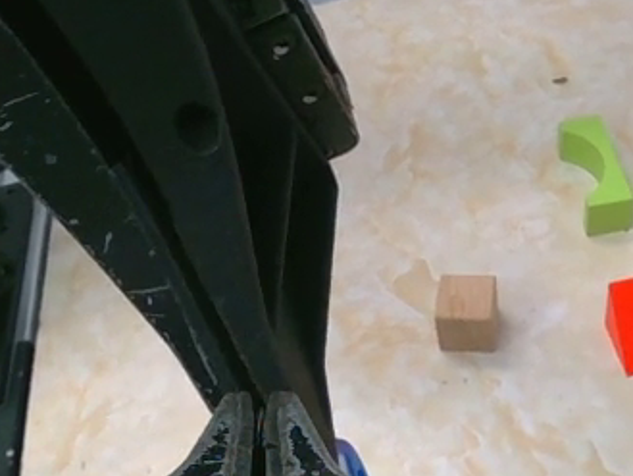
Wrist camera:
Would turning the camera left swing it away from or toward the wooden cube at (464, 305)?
away from
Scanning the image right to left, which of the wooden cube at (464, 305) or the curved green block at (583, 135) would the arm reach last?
the wooden cube
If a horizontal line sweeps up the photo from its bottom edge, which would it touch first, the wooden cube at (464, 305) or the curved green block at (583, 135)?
the wooden cube
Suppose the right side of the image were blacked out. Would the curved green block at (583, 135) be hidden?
yes
